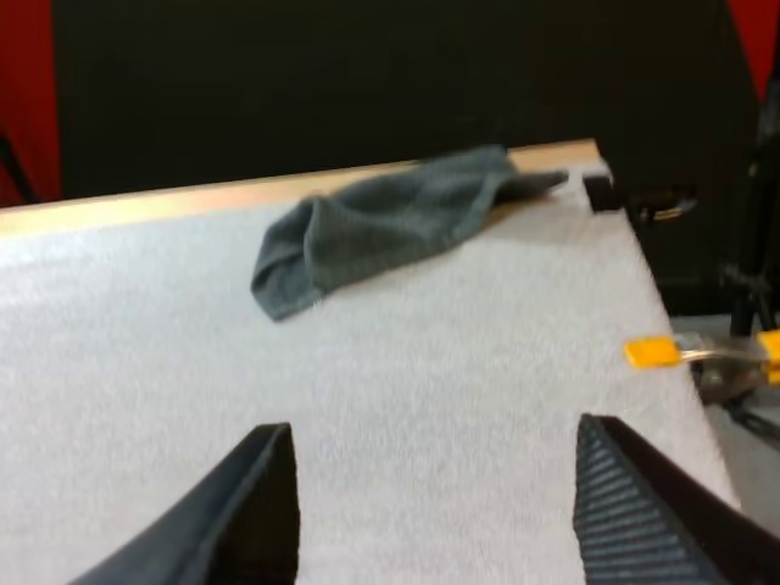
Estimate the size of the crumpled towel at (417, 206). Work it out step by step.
Physical span ≈ 25.9 cm
Edge pixels: (252, 276), (514, 166)
Span in the image = √((514 − 252)² + (276 − 166)²) = 284 px
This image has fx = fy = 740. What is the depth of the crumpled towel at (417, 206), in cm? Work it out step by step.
Depth = focal length × physical span / span in the image = 740 × 25.9 / 284 = 67.5 cm
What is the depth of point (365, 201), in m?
0.656
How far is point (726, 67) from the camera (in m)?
1.042
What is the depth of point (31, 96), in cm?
121.8
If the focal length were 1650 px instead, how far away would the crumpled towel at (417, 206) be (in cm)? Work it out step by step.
Depth = focal length × physical span / span in the image = 1650 × 25.9 / 284 = 150.5 cm
